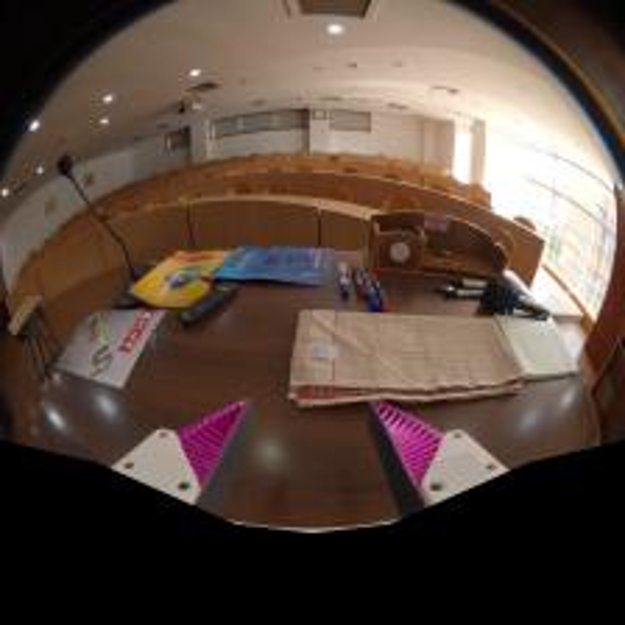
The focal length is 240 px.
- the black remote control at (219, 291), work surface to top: 2.0 cm
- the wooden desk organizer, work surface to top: 12.8 cm
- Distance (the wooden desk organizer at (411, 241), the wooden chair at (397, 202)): 212.4 cm
